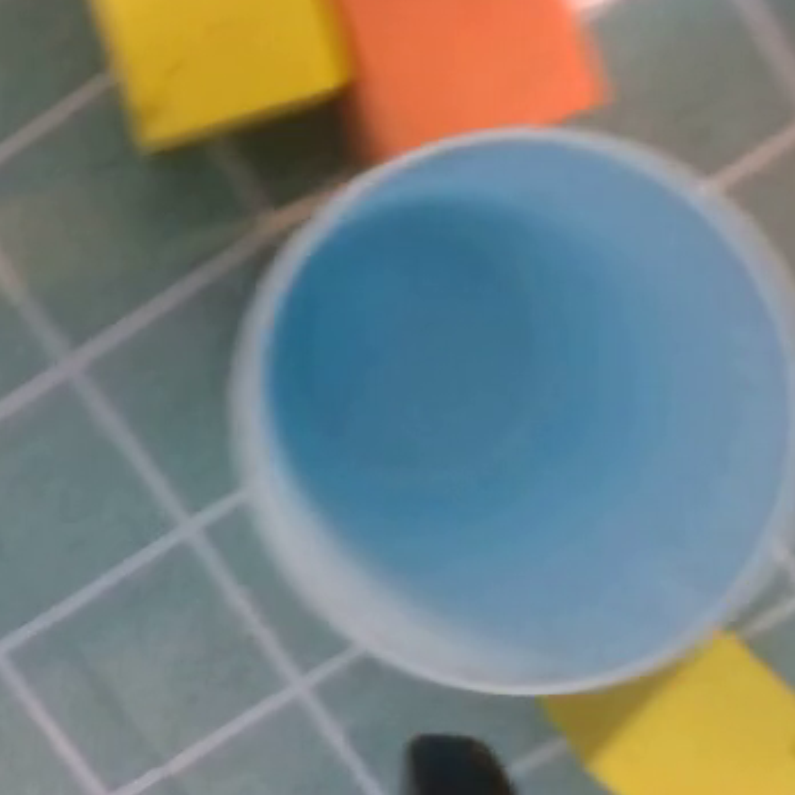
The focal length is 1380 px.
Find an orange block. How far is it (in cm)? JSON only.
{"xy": [462, 28], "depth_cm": 22.0}
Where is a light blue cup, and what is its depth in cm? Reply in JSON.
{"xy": [528, 405], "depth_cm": 26.4}
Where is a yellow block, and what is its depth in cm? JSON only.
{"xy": [707, 743], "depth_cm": 24.3}
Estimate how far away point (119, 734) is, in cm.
27.7
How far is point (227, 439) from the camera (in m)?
0.267
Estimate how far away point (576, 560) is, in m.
0.223
